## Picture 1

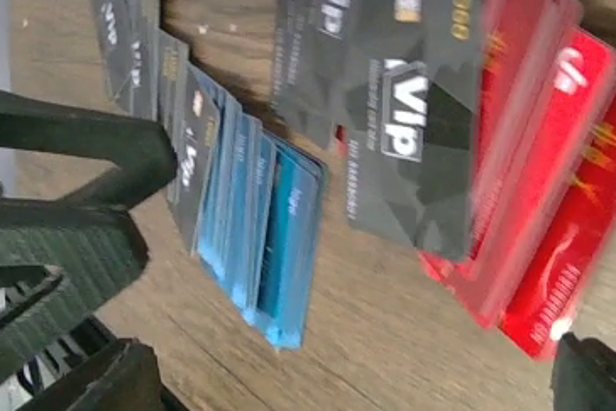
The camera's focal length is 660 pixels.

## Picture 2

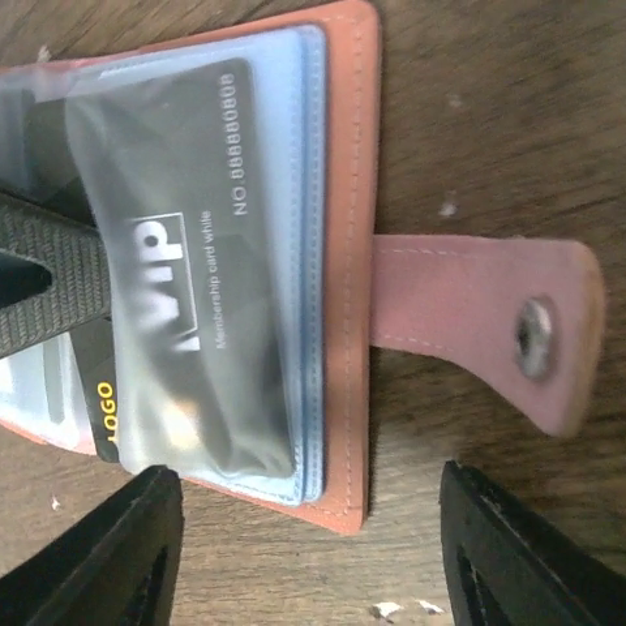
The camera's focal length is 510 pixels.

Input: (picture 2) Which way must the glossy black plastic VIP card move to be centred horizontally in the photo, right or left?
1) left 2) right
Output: 2) right
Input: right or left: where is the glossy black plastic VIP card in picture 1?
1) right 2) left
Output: 1) right
